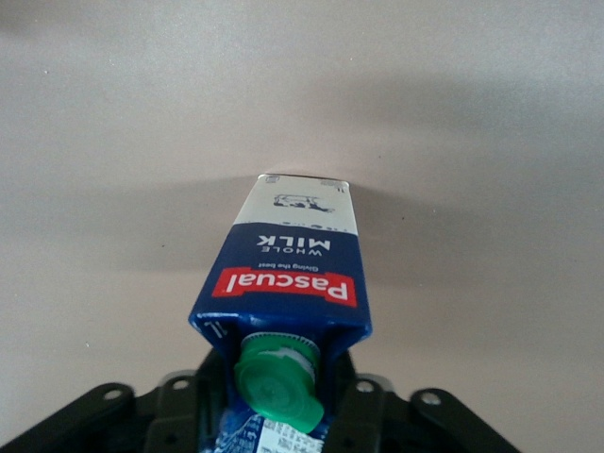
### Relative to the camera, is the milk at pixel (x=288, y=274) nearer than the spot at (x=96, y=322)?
yes

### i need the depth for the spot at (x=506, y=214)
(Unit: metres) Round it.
0.31 m

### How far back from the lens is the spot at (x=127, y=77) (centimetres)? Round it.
27 cm

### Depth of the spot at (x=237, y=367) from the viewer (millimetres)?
129 mm

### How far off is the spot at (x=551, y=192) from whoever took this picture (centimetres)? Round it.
30 cm

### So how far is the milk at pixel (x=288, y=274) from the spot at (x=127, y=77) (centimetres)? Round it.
22 cm

